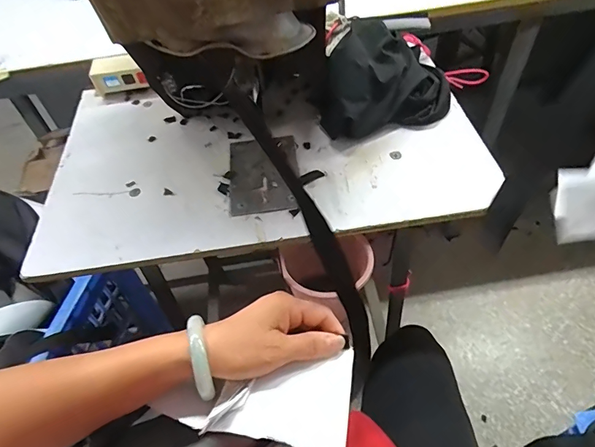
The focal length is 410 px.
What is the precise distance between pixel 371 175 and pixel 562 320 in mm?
873

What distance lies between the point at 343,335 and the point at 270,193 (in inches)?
9.25

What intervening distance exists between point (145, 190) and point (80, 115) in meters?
0.231

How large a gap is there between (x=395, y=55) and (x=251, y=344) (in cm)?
46.0

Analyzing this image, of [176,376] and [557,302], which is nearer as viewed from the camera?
[176,376]

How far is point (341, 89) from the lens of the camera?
56.4cm

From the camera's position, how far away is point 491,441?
93.5 centimetres

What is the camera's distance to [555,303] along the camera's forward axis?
44.07 inches

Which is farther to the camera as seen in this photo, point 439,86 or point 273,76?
point 273,76

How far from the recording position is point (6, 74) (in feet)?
2.275

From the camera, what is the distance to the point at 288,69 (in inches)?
26.39

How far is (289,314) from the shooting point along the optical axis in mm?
354

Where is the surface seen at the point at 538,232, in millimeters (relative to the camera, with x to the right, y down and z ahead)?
(748, 28, 1279)

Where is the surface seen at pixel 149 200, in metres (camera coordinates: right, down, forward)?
(-0.207, -0.032, 0.575)

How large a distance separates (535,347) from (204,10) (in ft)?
3.622

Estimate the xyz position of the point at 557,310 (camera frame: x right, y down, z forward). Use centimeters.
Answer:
(69.9, 23.5, 110.6)

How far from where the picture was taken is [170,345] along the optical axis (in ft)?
1.110

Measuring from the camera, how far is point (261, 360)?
33.0 cm

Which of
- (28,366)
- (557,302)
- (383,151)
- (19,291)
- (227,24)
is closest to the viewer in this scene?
(28,366)

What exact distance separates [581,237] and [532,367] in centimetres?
97.9

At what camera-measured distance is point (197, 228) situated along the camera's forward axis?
0.540 m

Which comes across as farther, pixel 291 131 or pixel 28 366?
pixel 291 131

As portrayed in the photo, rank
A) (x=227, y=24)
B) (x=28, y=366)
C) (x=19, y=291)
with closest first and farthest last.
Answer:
(x=28, y=366) < (x=227, y=24) < (x=19, y=291)
